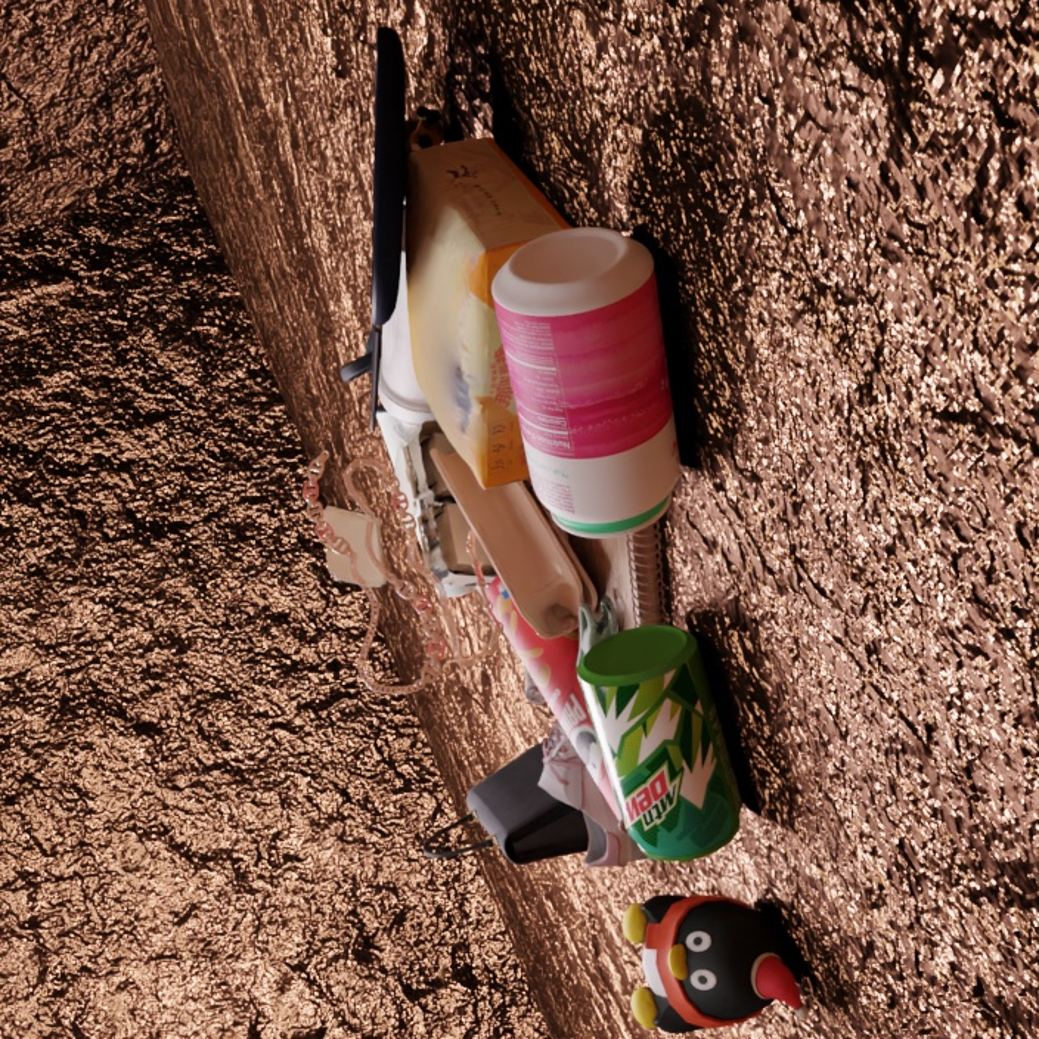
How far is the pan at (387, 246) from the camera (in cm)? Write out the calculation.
Edge pixels: (384, 27), (379, 407)
True size across the view ≈ 28.0 cm
Size in the image = √((384 − 379)² + (407 − 27)²) = 380 px
Focal length ≈ 1350 px
Depth = focal length × true size / size in the image = 1350 × 28.0 / 380 = 99.5 cm
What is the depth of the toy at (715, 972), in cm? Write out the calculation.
Edge pixels: (640, 966), (809, 966)
True size across the view ≈ 12.2 cm
Size in the image = 809 − 640 = 169 px
Depth = focal length × true size / size in the image = 1350 × 12.2 / 169 = 97.5 cm
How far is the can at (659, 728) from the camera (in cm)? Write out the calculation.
Edge pixels: (626, 629), (693, 860)
True size across the view ≈ 16.3 cm
Size in the image = √((693 − 626)² + (860 − 629)²) = 241 px
Depth = focal length × true size / size in the image = 1350 × 16.3 / 241 = 91.3 cm
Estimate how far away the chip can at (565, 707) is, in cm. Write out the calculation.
Edge pixels: (482, 580), (621, 812)
True size across the view ≈ 21.5 cm
Size in the image = √((621 − 482)² + (812 − 580)²) = 270 px
Depth = focal length × true size / size in the image = 1350 × 21.5 / 270 = 107.5 cm
